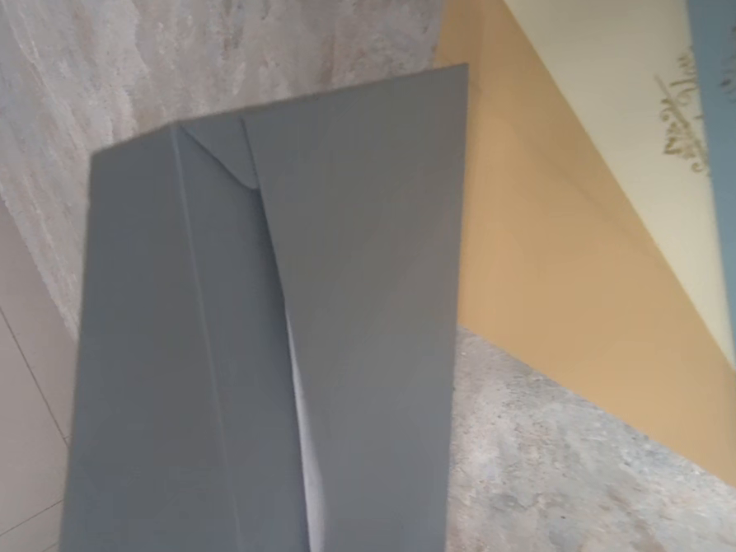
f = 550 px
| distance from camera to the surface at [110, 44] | 14.4 in. |
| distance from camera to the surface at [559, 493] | 9.1 in. |
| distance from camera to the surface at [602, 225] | 7.3 in. |
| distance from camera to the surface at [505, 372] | 9.1 in. |
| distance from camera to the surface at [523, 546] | 9.9 in. |
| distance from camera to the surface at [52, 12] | 16.0 in. |
